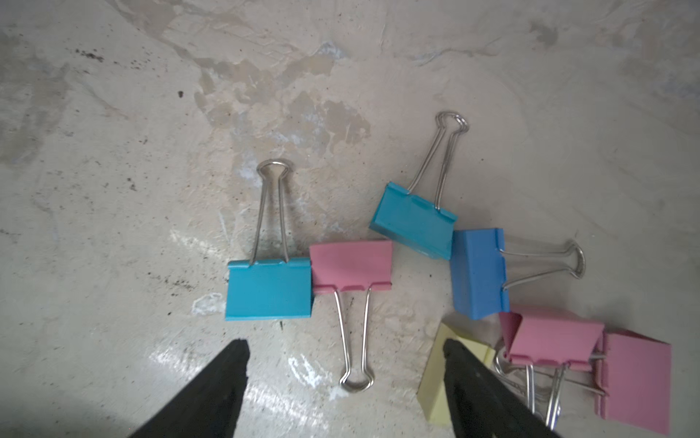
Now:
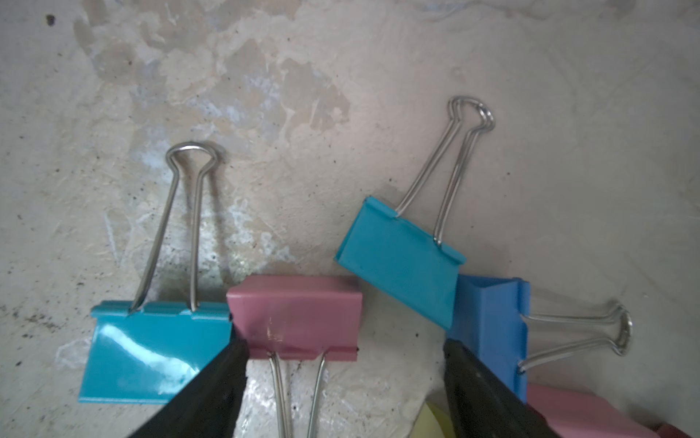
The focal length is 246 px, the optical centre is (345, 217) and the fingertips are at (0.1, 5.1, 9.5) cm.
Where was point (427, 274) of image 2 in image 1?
[432, 229]
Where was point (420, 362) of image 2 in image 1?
[435, 295]
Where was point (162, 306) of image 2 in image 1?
[267, 260]
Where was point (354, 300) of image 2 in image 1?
[387, 246]
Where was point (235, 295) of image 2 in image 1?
[313, 248]
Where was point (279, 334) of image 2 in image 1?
[341, 275]
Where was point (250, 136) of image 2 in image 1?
[307, 152]
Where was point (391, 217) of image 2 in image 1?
[405, 194]
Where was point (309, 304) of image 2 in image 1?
[359, 251]
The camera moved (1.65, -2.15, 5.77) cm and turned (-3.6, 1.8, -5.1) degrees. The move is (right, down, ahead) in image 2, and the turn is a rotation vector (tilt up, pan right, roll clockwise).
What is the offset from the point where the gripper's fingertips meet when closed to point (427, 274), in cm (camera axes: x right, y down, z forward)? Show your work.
Same point in image 1: (432, 229)
Lens distortion: small
With the camera's turn undone = (432, 229) rotated by (3.6, -1.8, 5.1) degrees = (423, 221)
Shift in y = 221 - 274 = -53 px
Pixels from centre = 221 - 217 = 4 px
Depth = (focal length * move down - pixels from centre * move ahead) / shift = (246 * (-2.15) - 4 * 5.77) / (-53) = (-528.9 - 23.08) / (-53) = -551.98 / (-53) = 10.4 cm
Right of the camera = (x - centre x) * depth / focal length = (427 - 345) * 10.4 / 246 = 3.5 cm
Down from the camera = (y - centre y) * depth / focal length = (274 - 217) * 10.4 / 246 = 2.4 cm
Offset = (right, down, depth) - fingertips = (3.5, 2.4, 10.4) - (0.1, 5.1, 9.5) = (3.4, -2.7, 0.9) cm
If I closed now, would that point be between the fingertips? no
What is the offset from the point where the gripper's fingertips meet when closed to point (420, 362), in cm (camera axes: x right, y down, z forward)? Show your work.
Same point in image 1: (435, 295)
Lens distortion: small
With the camera's turn undone = (435, 295) rotated by (3.6, -1.8, 5.1) degrees = (418, 285)
Shift in y = 285 - 362 = -77 px
Pixels from centre = 285 - 217 = 68 px
Depth = (focal length * move down - pixels from centre * move ahead) / shift = (246 * (-2.15) - 68 * 5.77) / (-77) = (-528.9 - 392.36) / (-77) = -921.26 / (-77) = 12.0 cm
Right of the camera: about 3.7 cm
Down from the camera: about 6.6 cm
Offset = (right, down, depth) - fingertips = (3.7, 6.6, 12.0) - (0.1, 5.1, 9.5) = (3.6, 1.5, 2.5) cm
If I closed now, would that point be between the fingertips? no
